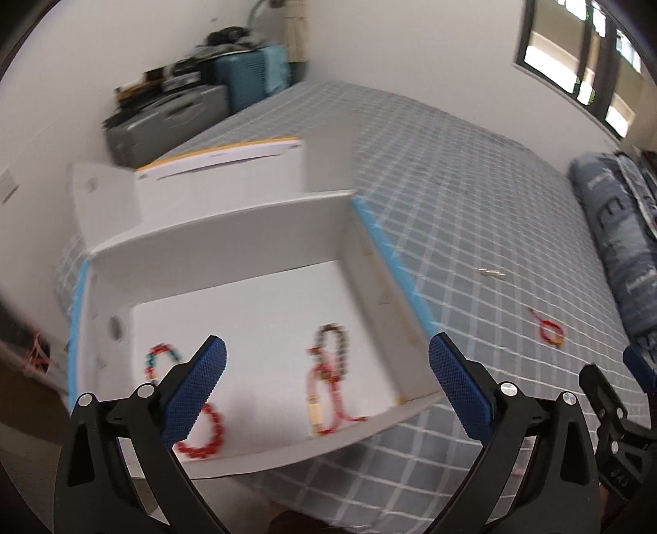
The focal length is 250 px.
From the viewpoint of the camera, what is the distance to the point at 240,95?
0.796 m

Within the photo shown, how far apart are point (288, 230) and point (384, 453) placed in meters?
0.282

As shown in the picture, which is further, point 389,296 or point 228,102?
point 228,102

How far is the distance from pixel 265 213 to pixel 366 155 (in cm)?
48.0

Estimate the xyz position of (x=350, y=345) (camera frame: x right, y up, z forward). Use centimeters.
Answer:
(3.0, -9.3, 30.0)

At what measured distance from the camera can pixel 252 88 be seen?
824 mm

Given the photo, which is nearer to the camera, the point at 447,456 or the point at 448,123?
the point at 447,456

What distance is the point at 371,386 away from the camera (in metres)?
0.271

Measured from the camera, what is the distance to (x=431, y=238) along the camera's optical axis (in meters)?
0.443

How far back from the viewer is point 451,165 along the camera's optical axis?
2.225 ft

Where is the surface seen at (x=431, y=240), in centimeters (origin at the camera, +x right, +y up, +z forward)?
(19.5, 5.3, 43.7)

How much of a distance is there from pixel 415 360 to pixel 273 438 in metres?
0.172

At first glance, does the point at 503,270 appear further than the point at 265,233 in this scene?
Yes

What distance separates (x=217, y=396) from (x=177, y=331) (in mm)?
103

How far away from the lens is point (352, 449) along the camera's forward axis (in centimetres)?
22.1

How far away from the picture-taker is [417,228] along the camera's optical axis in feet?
1.494

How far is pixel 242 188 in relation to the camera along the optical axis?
448 mm
